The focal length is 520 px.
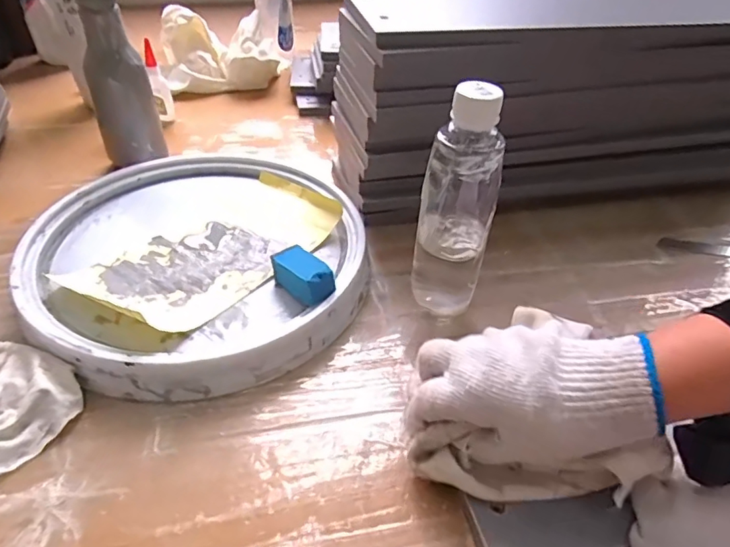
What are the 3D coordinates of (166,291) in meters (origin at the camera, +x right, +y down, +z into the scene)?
(-0.164, 0.015, 0.425)

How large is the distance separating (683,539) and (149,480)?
1.020 feet

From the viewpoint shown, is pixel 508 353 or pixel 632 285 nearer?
pixel 508 353

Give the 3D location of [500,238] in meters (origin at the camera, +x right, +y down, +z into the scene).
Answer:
(0.142, -0.037, 0.538)

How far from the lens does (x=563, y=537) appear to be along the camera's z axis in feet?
0.980

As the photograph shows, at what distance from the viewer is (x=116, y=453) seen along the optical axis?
0.337m

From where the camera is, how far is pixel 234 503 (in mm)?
318

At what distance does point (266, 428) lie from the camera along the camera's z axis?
1.170ft

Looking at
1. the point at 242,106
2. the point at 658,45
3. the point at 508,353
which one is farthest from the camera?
the point at 242,106

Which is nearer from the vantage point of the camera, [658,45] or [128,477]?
[128,477]

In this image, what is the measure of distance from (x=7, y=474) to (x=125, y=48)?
0.411 metres

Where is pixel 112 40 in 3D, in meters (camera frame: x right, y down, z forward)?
(-0.252, -0.234, 0.516)

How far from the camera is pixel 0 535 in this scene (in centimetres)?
29.5

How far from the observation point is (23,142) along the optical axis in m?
0.648

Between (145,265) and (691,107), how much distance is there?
589mm

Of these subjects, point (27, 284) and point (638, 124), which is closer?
point (27, 284)

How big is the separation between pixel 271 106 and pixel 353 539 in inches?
24.86

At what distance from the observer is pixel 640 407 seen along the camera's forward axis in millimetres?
261

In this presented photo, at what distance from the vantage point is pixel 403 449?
1.152ft

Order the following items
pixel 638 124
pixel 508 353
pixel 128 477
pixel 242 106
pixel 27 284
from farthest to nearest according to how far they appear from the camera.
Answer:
pixel 242 106
pixel 638 124
pixel 27 284
pixel 128 477
pixel 508 353

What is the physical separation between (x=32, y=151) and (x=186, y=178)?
0.228 m

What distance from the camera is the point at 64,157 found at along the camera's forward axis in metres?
0.630

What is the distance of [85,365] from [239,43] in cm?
62.5
